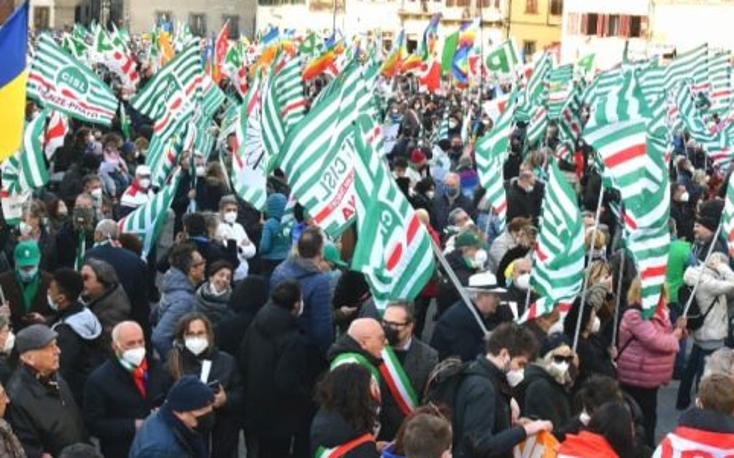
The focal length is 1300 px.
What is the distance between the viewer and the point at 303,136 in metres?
10.1

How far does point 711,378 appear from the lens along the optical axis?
5539 millimetres

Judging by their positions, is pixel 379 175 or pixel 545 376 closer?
pixel 545 376

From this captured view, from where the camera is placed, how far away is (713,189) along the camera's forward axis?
659 inches

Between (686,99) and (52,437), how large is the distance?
16187 mm

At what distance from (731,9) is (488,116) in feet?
106

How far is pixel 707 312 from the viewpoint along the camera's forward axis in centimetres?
980

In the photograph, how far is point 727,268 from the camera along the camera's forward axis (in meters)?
9.72

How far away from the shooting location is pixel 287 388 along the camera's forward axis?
25.0ft

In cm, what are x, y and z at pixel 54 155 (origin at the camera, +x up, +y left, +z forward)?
(99, 417, 1785)

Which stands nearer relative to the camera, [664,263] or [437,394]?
[437,394]

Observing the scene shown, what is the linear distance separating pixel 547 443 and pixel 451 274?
5.91 ft

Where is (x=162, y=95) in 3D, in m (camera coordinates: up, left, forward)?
(1.64, 2.48, 16.10)

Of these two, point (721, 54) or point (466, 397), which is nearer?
point (466, 397)

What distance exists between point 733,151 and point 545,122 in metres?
3.75

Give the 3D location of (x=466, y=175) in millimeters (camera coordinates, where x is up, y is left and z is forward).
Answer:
(650, -1219, 15831)

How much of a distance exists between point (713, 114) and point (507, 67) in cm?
497

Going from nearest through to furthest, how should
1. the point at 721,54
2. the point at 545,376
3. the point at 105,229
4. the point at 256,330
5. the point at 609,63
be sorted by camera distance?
1. the point at 545,376
2. the point at 256,330
3. the point at 105,229
4. the point at 721,54
5. the point at 609,63

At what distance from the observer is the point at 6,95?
9.33 meters

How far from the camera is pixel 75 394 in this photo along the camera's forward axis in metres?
7.61

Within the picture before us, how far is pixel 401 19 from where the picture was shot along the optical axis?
2689 inches

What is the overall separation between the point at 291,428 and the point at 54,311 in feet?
8.94

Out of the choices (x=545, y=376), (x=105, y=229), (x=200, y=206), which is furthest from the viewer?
(x=200, y=206)
